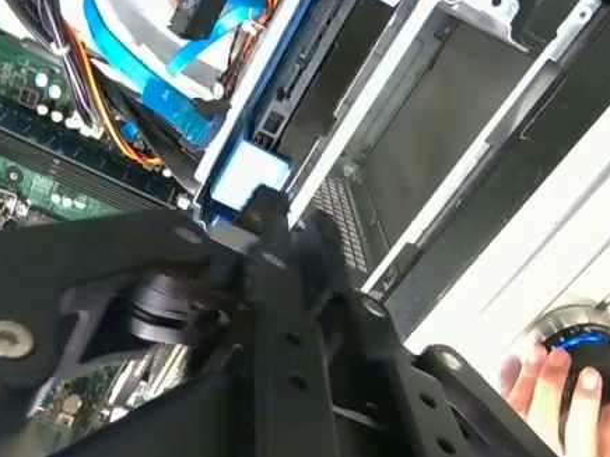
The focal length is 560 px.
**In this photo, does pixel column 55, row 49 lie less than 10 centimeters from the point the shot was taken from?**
no

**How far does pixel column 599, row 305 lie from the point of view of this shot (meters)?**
About 0.447 meters.

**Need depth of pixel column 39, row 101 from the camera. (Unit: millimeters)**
Somewhere near 323 millimeters.

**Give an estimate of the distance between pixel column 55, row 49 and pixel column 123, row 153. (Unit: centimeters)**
Roughly 8.4 centimeters.

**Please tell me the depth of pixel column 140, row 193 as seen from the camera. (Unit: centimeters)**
Around 34.3 centimeters.

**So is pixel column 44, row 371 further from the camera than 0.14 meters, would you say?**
no

